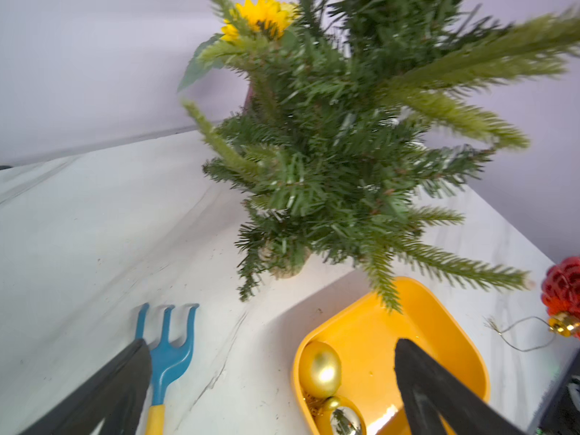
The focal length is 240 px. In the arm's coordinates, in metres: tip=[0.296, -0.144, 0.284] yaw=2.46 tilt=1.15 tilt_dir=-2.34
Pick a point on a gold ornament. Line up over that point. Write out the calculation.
Gold ornament: at (318, 364)
Going straight down, the gripper lands at: (237, 399)
Error right in the picture ≈ 0.093 m
Error up in the picture ≈ 0.030 m
Picture right, in the arm's axes = (cos(yaw), sin(yaw)) = (cos(2.46), sin(2.46)) = (-0.777, 0.630)
Picture up, in the arm's axes = (-sin(yaw), cos(yaw)) = (-0.630, -0.777)
Move = error right × picture right + error up × picture up = 0.093 × (-0.777, 0.630) + 0.030 × (-0.630, -0.777) = (-0.091, 0.035) m
New position = tip + move = (0.296, -0.144) + (-0.091, 0.035) = (0.205, -0.109) m
Length of the move = √((-0.091)² + 0.035²) = 0.097 m
Lined up to begin with (within 0.02 m)? 0.097 ≥ 0.02, so no
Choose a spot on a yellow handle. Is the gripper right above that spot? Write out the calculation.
Yellow handle: at (156, 411)
Going straight down, the gripper lands at: (237, 399)
Error right in the picture ≈ -0.087 m
Error up in the picture ≈ -0.012 m
Picture right, in the arm's axes = (cos(yaw), sin(yaw)) = (cos(2.46), sin(2.46)) = (-0.777, 0.630)
Picture up, in the arm's axes = (-sin(yaw), cos(yaw)) = (-0.630, -0.777)
Move = error right × picture right + error up × picture up = -0.087 × (-0.777, 0.630) + (-0.012) × (-0.630, -0.777) = (0.075, -0.045) m
New position = tip + move = (0.296, -0.144) + (0.075, -0.045) = (0.371, -0.189) m
Length of the move = √(0.075² + (-0.045)²) = 0.087 m
Lined up (within 0.02 m)? 0.087 ≥ 0.02, so no
